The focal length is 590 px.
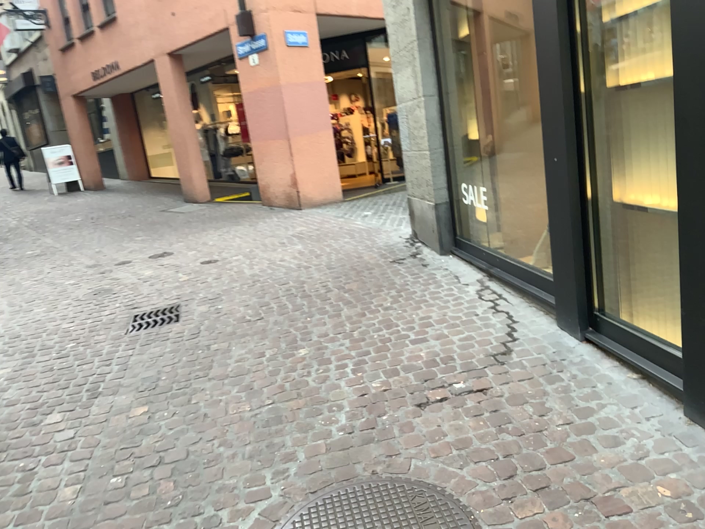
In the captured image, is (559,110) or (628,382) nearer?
(628,382)

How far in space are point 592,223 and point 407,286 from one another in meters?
1.64

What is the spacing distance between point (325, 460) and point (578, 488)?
97 centimetres

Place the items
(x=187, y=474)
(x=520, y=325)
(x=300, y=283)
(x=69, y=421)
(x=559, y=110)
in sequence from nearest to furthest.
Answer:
(x=187, y=474)
(x=559, y=110)
(x=69, y=421)
(x=520, y=325)
(x=300, y=283)

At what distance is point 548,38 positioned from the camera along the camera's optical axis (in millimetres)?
2766

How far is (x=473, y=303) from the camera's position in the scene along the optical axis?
3.86m

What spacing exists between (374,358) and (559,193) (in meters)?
1.30

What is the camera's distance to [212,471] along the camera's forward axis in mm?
2473

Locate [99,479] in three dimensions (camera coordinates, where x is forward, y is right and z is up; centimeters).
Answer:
(254, -106, -92)

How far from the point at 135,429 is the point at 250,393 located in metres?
0.58

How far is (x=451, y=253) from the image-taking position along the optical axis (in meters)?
4.97

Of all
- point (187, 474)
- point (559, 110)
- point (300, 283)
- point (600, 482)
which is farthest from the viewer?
point (300, 283)

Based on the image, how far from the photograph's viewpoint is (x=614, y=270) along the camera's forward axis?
3055mm

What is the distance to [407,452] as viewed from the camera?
238cm

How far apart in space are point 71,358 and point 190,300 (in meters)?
1.14

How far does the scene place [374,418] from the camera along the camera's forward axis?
2.65 meters

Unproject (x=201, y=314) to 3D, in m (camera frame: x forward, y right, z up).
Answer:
(4.50, -1.11, -0.38)

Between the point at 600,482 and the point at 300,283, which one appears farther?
the point at 300,283

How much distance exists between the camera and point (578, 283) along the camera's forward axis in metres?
3.01

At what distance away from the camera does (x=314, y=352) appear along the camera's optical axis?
136 inches

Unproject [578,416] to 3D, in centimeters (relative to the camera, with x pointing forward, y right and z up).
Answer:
(241, 95, -62)

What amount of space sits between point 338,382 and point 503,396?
33.1 inches

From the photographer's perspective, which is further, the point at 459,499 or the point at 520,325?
the point at 520,325
